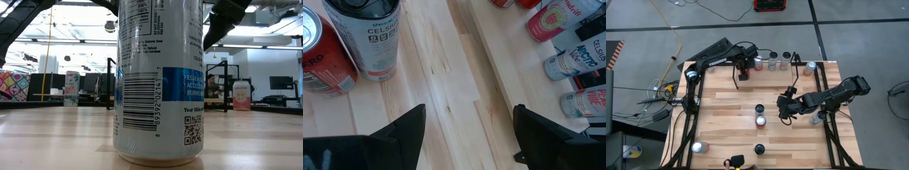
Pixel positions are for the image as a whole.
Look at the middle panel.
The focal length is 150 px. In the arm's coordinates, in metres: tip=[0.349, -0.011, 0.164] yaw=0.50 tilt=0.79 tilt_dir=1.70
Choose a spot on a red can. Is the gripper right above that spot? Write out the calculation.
Red can: at (324, 56)
Spot straight below the gripper: (429, 131)
Offset right in the image ≈ -0.121 m
Offset up in the image ≈ 0.052 m
Image right, in the arm's axes = (cos(yaw), sin(yaw)) = (cos(0.50), sin(0.50)) = (0.878, 0.479)
Image up, in the arm's axes = (-sin(yaw), cos(yaw)) = (-0.479, 0.878)
Move = offset right · image right + offset up · image up = -0.121 · (0.878, 0.479) + 0.052 · (-0.479, 0.878) = (-0.131, -0.012) m
Goal = tip + move = (0.349, -0.011) + (-0.131, -0.012) = (0.218, -0.023) m
Length of the move = √((-0.131)² + (-0.012)²) = 0.132 m
Lined up (within 0.02 m)? 0.132 ≥ 0.02, so no
